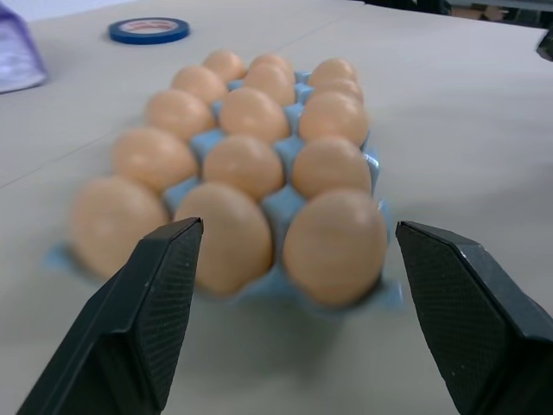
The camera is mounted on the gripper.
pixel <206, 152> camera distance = 0.195 m
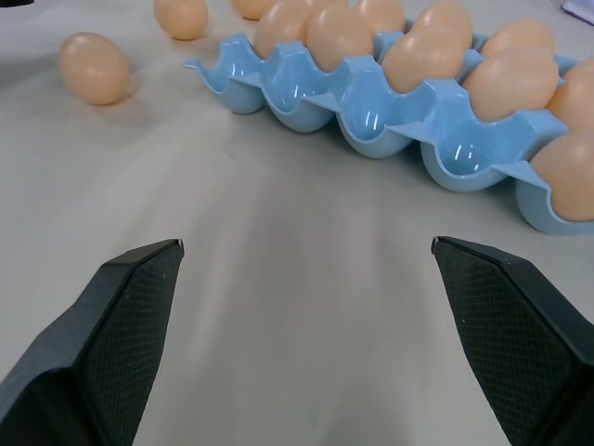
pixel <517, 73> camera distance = 0.180 m
